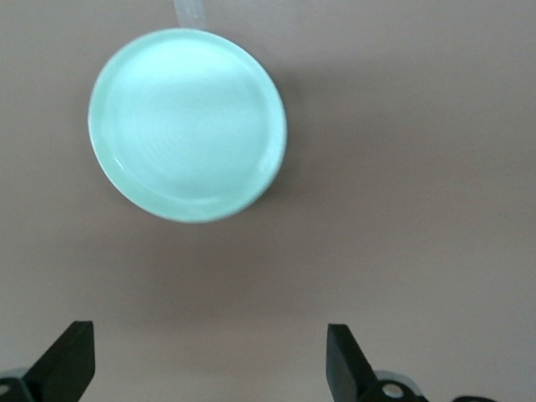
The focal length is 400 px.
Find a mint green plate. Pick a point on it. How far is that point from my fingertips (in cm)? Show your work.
Where the fingertips would meet: pixel (211, 332), depth: about 16.4 cm
Mint green plate: pixel (189, 130), depth: about 39.8 cm
Ahead = object depth - fingertip depth = 39.8 - 16.4 = 23.4 cm
Right of the fingertips: about -3.7 cm
Down from the fingertips: about -11.5 cm
Total distance = sqrt(ahead^2 + right^2 + down^2) = sqrt(23.4^2 + (-3.7)^2 + (-11.5)^2) = 26.3 cm
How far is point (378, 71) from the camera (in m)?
0.379
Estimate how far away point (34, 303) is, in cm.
48.7
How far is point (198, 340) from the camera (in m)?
0.502
